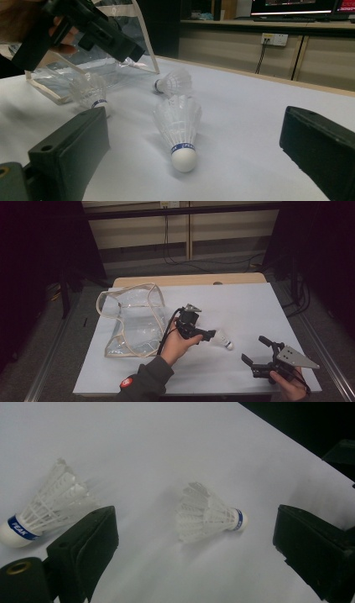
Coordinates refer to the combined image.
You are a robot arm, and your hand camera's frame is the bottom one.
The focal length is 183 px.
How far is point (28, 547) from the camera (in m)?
0.162
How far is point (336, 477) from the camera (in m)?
0.330
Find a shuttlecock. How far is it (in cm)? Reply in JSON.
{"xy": [39, 512], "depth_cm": 15.3}
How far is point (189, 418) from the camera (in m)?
0.320
